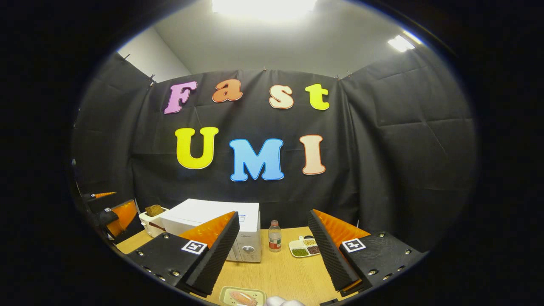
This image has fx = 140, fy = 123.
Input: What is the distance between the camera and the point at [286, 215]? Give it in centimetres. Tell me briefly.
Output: Maybe 82.3 centimeters.
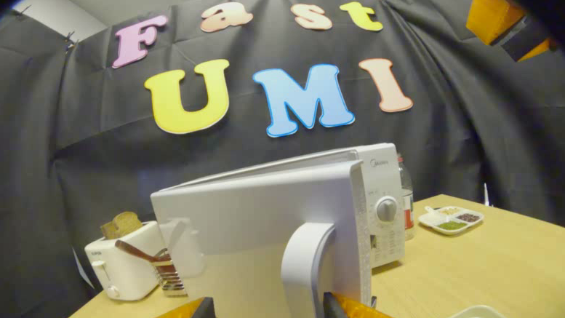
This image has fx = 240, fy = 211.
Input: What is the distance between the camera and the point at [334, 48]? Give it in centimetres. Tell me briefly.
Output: Maybe 98.1 centimeters.
